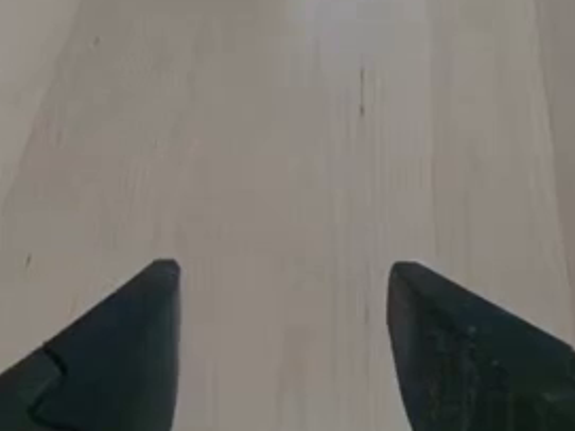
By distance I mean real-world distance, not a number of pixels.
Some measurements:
How far is the spot at (41,274) away from the spot at (189,285)? Answer: 4.5 centimeters
How far is the spot at (486,132) away from the spot at (419,240)? Answer: 5.8 centimeters
How far is the spot at (446,149) away from the spot at (134,228)? Answer: 11.6 centimeters
How far is the spot at (486,132) from me, looking through this camera? Answer: 26.3 centimeters
Is the spot at (41,274) nearer the camera than the spot at (419,240), or is it the reverse? Answer: the spot at (41,274)
How far off is the spot at (134,228) from whoever took this picture? Answer: 21.3 centimeters
Which has the larger distance to the camera, the spot at (189,285) or the spot at (446,149)? Answer: the spot at (446,149)
Is the spot at (92,277) less than 37 centimeters away from where the picture was taken? Answer: yep
